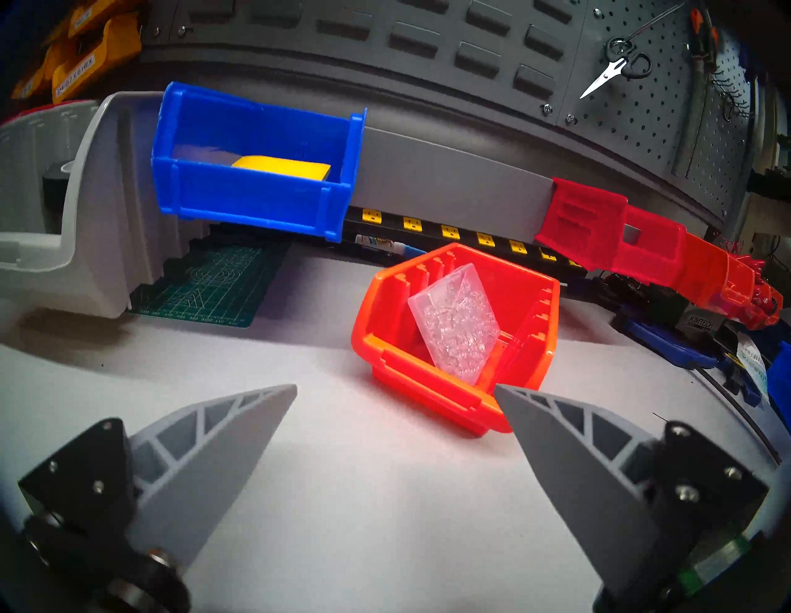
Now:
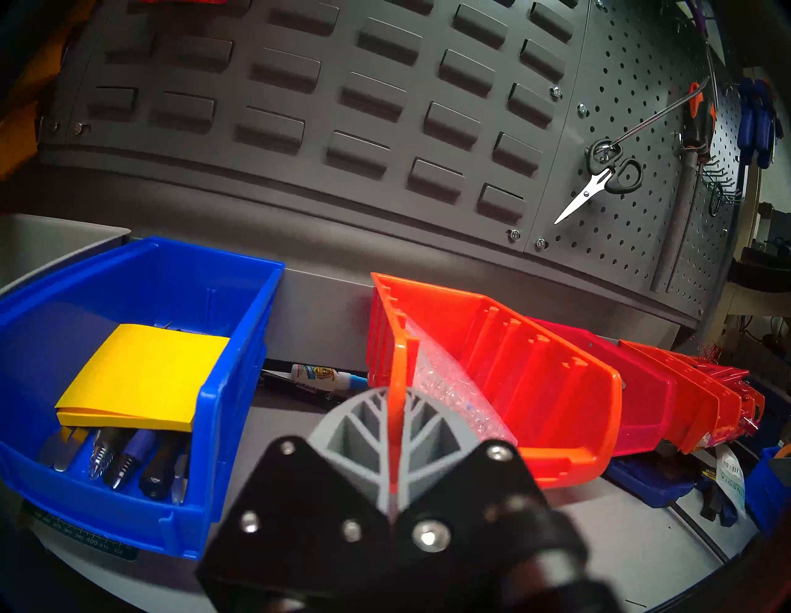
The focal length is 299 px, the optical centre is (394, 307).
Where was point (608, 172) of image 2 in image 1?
[623, 61]
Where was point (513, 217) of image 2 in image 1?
[545, 93]
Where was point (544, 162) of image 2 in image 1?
[569, 50]
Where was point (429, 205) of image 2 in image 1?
[473, 79]
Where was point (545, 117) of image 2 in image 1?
[566, 15]
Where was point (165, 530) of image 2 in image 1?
[322, 201]
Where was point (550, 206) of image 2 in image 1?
[576, 86]
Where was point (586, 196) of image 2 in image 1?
[606, 77]
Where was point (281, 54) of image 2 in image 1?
out of view
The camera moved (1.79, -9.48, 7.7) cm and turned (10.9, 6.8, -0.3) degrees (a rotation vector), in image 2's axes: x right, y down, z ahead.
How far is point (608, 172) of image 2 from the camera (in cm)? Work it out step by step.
Match in image 1: (623, 61)
Lens distortion: too large to triangulate
Depth by eye: about 27.7 cm
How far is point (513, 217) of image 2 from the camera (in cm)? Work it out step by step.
Match in image 1: (545, 93)
Lens distortion: too large to triangulate
Depth by eye: about 30.0 cm
